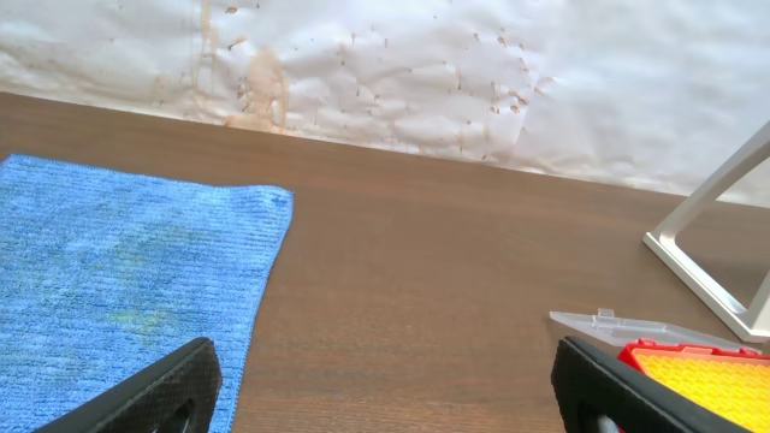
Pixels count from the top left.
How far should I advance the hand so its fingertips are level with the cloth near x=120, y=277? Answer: 0.166m.
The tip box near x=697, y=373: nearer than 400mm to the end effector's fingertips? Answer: Yes.
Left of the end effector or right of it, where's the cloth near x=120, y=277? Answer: Left.
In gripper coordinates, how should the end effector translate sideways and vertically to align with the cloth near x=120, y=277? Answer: Left by 0.211m, down by 0.102m.
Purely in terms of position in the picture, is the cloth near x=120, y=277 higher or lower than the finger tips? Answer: Higher.
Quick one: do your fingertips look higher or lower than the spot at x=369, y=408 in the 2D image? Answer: Higher.
